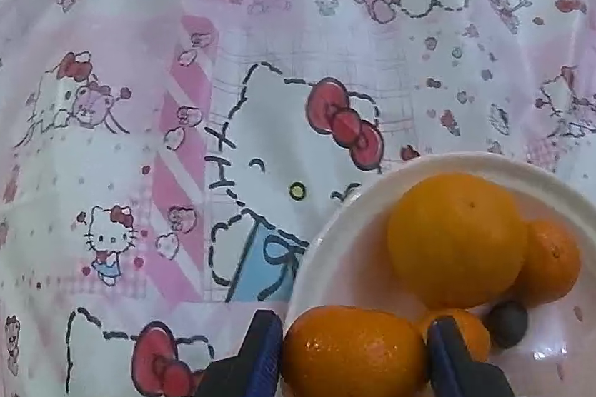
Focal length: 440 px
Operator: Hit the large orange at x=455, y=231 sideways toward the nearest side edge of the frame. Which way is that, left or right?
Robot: Right.
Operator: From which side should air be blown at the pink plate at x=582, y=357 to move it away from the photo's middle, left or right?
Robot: Left.
